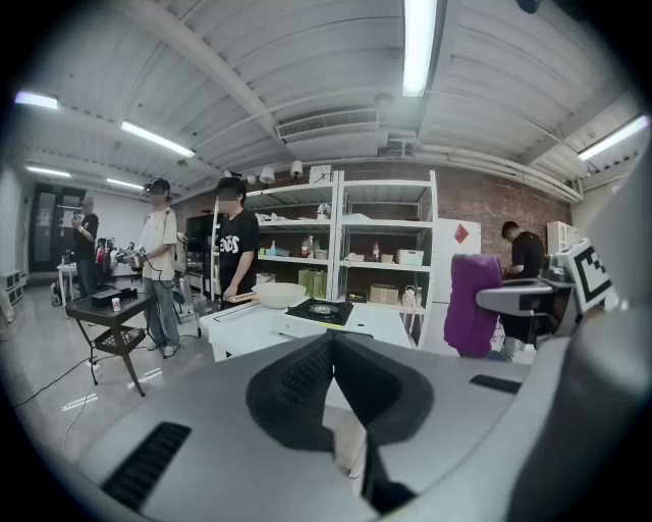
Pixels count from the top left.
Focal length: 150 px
- front-most of the spot at (335, 181), the spot at (273, 152): the spot at (335, 181)
- the spot at (189, 238) distance from viewpoint: 2.57 metres
- farther object (the spot at (372, 247) | the spot at (427, 309)): the spot at (372, 247)
- closer: the spot at (437, 154) or the spot at (425, 369): the spot at (425, 369)
- range the spot at (335, 181) to the spot at (273, 152): 1.79 metres
- d(the spot at (372, 247), the spot at (437, 154)): 1.59 metres
